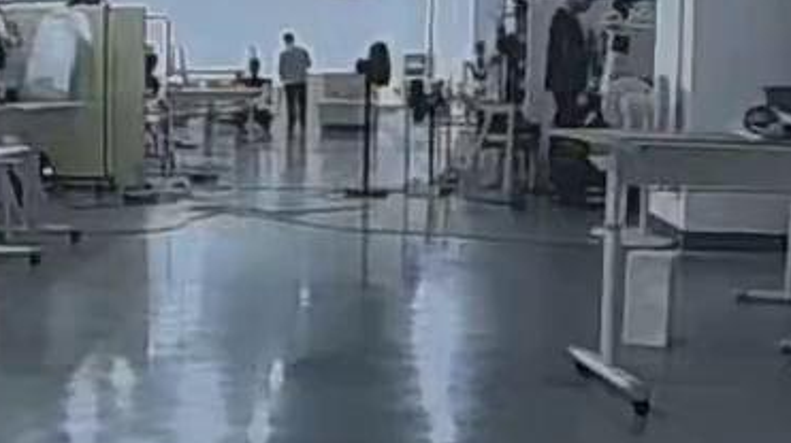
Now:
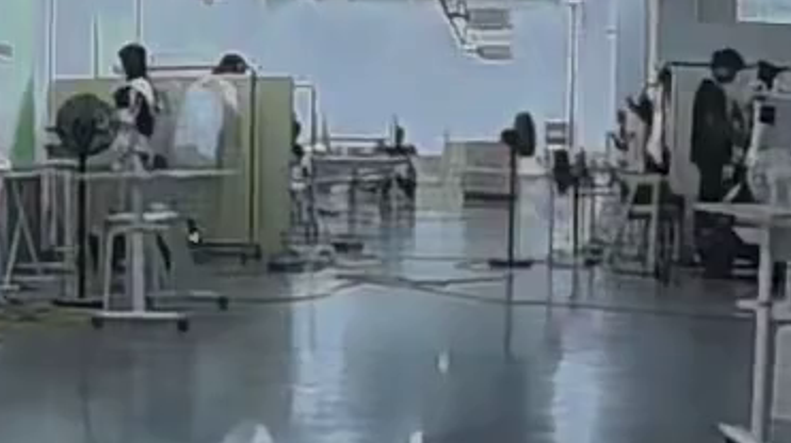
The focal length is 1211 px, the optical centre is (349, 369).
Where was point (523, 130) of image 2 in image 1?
[379, 61]
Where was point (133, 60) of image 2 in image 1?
out of view
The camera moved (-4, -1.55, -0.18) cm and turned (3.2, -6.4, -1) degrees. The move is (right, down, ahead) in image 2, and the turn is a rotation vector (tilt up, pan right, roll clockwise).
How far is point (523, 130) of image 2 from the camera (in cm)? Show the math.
In image 1: (379, 61)
Lens distortion: small
With the camera's turn undone = (379, 61) rotated by (-3.2, 6.4, 1) degrees = (519, 131)
Parallax in x = 519 - 523 = -4 px, too small to triangulate
Depth ≈ 676.5 cm
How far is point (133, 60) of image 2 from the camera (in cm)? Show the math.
In image 1: out of view, so can't triangulate
Depth ≈ 699.6 cm
